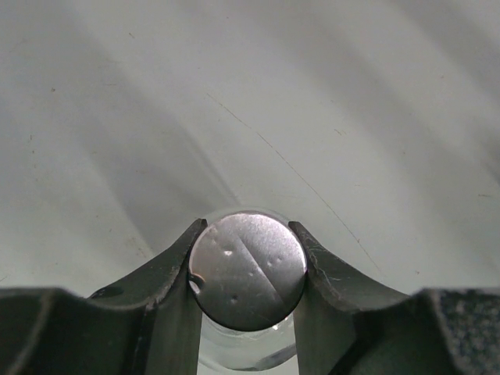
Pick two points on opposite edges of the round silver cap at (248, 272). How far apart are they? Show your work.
Real size ≈ 3.6 cm
Opposite edges: (223, 216), (272, 325)
Size in the image = √((272 - 223)² + (325 - 216)²) = 120 px
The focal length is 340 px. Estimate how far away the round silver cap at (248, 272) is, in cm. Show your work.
Depth = focal length · real size / size in the image = 340 · 3.6 / 120 = 10.2 cm
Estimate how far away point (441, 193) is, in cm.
35.5
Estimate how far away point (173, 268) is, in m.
0.09
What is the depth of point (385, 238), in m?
0.34
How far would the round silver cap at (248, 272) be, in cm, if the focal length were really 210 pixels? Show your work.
Depth = focal length · real size / size in the image = 210 · 3.6 / 120 = 6.3 cm
